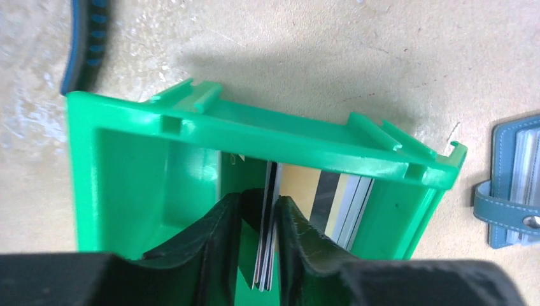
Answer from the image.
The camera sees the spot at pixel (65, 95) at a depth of 15.2cm.
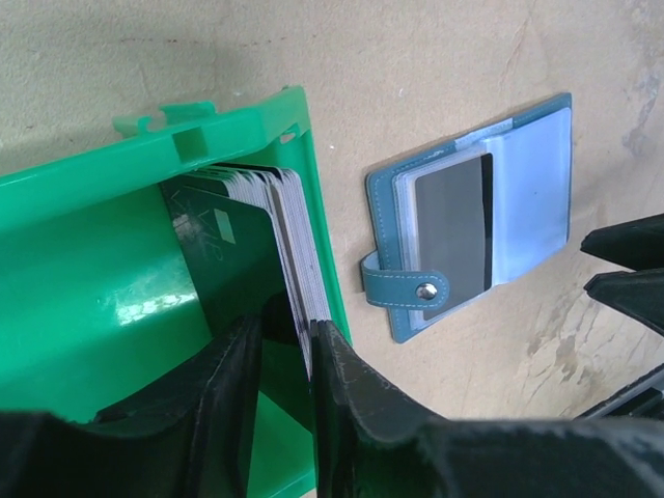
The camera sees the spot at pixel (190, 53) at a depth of 16.4cm.
